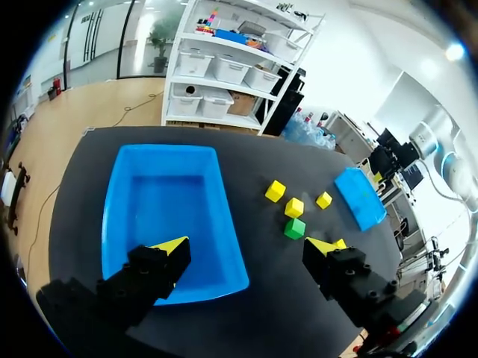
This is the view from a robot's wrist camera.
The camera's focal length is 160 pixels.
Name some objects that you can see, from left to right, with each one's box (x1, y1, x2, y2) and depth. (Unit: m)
1. large blue plastic tray: [102, 145, 249, 305]; 0.245 m
2. white metal shelf: [166, 113, 261, 130]; 1.711 m
3. white plastic storage bin: [170, 84, 203, 116]; 1.242 m
4. white metal shelf: [171, 70, 277, 101]; 1.125 m
5. white plastic storage bin: [178, 48, 214, 77]; 0.967 m
6. white plastic storage bin: [202, 87, 234, 119]; 1.343 m
7. white plastic storage bin: [214, 54, 252, 84]; 1.100 m
8. cardboard box: [227, 91, 256, 116]; 1.583 m
9. white plastic storage bin: [244, 66, 281, 93]; 1.255 m
10. yellow cube: [265, 180, 286, 203]; 0.329 m
11. green cube: [285, 219, 305, 240]; 0.286 m
12. yellow cube: [285, 198, 304, 219]; 0.317 m
13. yellow cube: [316, 192, 332, 210]; 0.382 m
14. small blue plastic tray: [335, 168, 386, 231]; 0.396 m

